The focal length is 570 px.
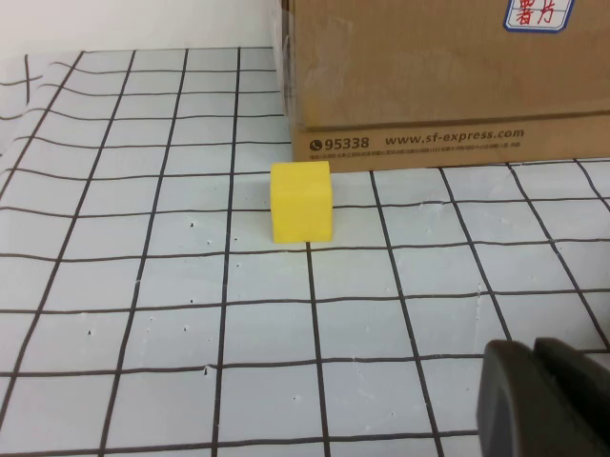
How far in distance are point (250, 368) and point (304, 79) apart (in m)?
0.19

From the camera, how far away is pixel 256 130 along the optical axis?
478mm

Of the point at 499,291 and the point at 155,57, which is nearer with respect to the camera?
the point at 499,291

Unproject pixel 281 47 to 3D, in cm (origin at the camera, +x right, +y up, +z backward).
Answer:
(-1.3, 12.1, -37.0)

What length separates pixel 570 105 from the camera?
1.311ft

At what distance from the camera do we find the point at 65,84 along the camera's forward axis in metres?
0.55

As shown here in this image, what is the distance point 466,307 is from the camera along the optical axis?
328 millimetres

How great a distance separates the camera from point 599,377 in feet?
0.30

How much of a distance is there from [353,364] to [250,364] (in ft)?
0.18

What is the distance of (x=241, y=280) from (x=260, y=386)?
0.250 feet

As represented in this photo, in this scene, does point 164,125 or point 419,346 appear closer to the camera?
point 419,346

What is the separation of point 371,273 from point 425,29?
6.01 inches

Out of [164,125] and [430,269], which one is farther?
[164,125]

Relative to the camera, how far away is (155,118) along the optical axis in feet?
1.63

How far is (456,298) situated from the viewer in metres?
0.33

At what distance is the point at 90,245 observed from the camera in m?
0.37

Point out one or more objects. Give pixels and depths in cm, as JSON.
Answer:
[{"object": "yellow cube", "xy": [302, 200], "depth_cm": 35.1}]

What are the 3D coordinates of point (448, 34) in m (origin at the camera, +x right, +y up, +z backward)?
(0.090, 0.124, -0.357)
